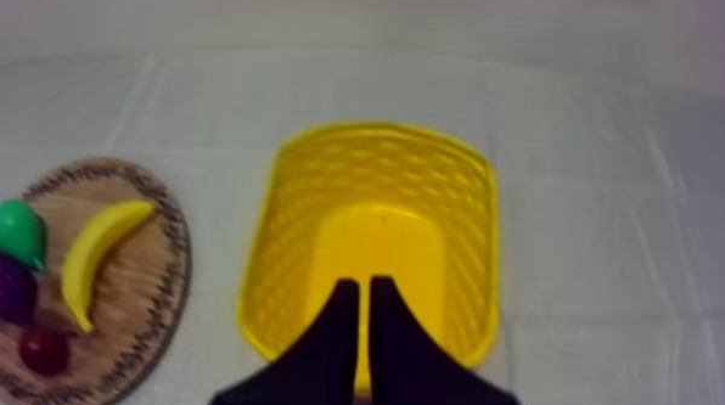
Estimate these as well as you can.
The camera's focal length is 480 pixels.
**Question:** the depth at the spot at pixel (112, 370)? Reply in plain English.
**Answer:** I'd say 37.4 centimeters.

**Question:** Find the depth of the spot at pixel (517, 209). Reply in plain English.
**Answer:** 47.9 centimeters from the camera.

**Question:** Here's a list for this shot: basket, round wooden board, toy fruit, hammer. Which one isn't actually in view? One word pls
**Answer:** Hammer

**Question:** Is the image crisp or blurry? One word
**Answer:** Blurry

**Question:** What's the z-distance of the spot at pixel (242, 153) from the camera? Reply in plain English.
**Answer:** I'd say 52.0 centimeters.

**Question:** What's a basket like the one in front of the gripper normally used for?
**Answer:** It's used for holding or carrying small items.

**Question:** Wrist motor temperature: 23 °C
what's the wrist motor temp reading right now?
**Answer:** 23 °C

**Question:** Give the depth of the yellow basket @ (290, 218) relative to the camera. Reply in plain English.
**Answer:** Depth: 40.4 centimeters.

